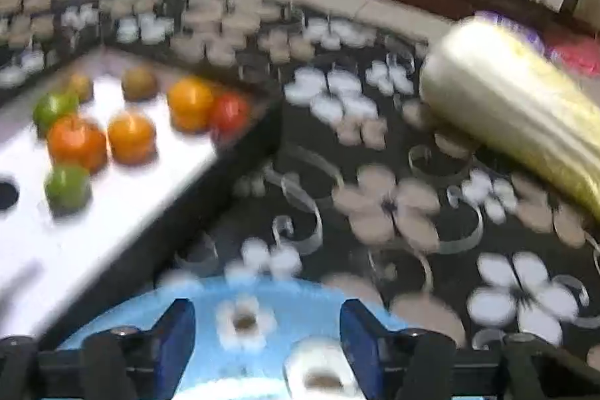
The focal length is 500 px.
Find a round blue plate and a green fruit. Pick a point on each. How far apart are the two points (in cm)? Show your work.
Round blue plate: at (268, 352), depth ~ 22.3 cm
Green fruit: at (68, 181), depth ~ 27.6 cm
Offset across the image ~ 14.3 cm
Depth offset = 27.6 - 22.3 = 5.3 cm
Straight-line distance = sqrt(offset across the image**2 + depth offset**2) = sqrt(14.3**2 + 5.3**2) = 15.3 cm
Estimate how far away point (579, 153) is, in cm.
30.1
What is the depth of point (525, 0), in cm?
142.0
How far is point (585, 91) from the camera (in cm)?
140.5
